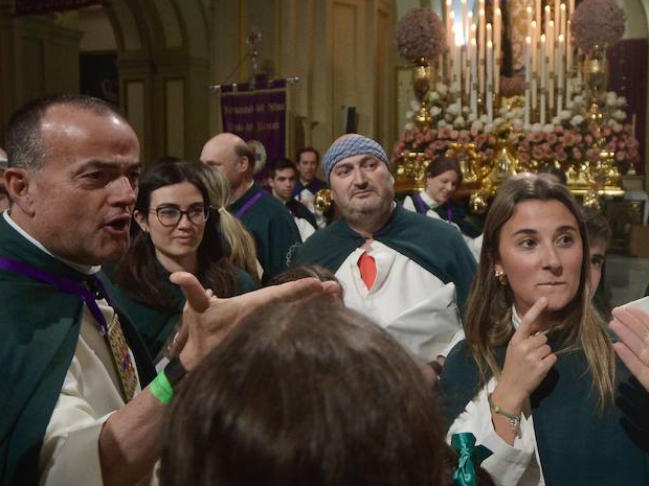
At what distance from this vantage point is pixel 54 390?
187 cm

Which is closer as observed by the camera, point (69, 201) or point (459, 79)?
point (69, 201)

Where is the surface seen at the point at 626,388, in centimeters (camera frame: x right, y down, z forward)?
(87, 42, 185)

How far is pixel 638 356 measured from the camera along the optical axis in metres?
1.56

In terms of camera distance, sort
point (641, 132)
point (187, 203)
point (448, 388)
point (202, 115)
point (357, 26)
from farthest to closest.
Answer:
point (202, 115)
point (641, 132)
point (357, 26)
point (187, 203)
point (448, 388)

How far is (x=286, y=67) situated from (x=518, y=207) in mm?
6745

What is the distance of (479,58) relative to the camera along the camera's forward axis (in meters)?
7.29

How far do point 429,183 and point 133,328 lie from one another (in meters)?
3.88

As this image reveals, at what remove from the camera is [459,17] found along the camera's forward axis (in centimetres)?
732

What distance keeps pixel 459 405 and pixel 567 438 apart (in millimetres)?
363

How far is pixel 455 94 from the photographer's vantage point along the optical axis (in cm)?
713

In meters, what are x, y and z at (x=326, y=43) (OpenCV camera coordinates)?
(0.06, -2.44, 8.47)

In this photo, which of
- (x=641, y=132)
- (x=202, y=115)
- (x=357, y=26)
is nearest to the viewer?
(x=357, y=26)

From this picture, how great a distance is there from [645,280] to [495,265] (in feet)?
18.9

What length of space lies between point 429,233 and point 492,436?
2.47 m

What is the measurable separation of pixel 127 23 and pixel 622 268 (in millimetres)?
13146

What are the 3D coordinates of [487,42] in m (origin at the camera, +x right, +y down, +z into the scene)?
(1.77, -2.19, 7.20)

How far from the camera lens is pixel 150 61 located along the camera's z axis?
16.9 metres

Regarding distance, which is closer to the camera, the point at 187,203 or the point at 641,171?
the point at 187,203

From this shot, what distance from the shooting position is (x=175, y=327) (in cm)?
329

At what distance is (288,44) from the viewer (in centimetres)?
854

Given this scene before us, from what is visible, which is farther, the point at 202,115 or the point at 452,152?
the point at 202,115

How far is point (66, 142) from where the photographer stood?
221 cm
